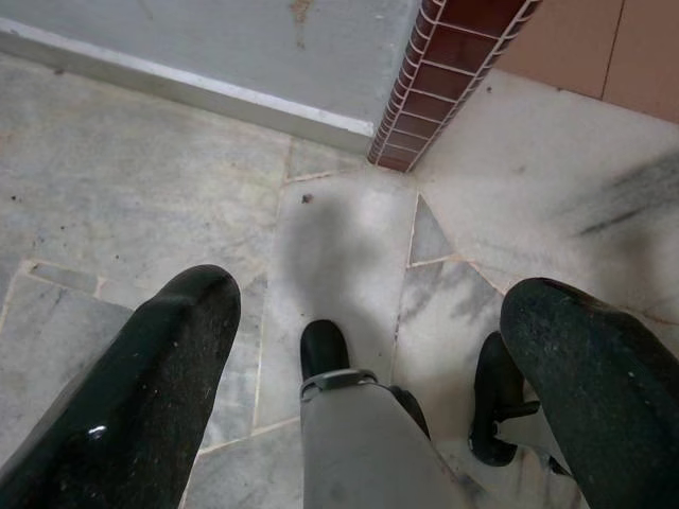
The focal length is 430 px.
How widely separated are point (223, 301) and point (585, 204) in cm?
73.7

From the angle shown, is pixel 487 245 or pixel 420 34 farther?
pixel 487 245

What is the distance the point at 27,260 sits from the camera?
0.646 m

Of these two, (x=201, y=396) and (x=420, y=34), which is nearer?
(x=201, y=396)

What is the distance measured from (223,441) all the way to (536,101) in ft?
2.370

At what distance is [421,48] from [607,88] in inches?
21.12

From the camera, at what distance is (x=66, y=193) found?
65.6 centimetres

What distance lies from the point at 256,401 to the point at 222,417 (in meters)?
0.054

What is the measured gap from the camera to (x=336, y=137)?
62.9 centimetres

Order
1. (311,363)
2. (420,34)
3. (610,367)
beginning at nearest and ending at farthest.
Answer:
1. (610,367)
2. (420,34)
3. (311,363)

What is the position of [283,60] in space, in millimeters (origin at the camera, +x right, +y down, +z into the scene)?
(-64, -218, 474)

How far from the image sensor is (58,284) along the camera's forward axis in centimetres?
64.5

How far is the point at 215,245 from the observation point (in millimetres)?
658

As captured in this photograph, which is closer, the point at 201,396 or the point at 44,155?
the point at 201,396

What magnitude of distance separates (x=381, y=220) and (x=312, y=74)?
0.256 metres

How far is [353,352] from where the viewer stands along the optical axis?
65.4cm

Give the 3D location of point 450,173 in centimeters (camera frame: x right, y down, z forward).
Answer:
(17.2, -13.3, 67.9)

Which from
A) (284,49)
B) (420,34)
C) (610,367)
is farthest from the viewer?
(284,49)

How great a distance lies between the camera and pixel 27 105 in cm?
66.3

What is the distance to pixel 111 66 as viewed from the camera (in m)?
0.603

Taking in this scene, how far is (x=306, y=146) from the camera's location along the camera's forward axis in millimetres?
672

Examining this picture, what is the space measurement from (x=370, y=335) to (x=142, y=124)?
481mm

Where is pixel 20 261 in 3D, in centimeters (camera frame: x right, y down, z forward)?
(-48.3, 0.5, 64.6)
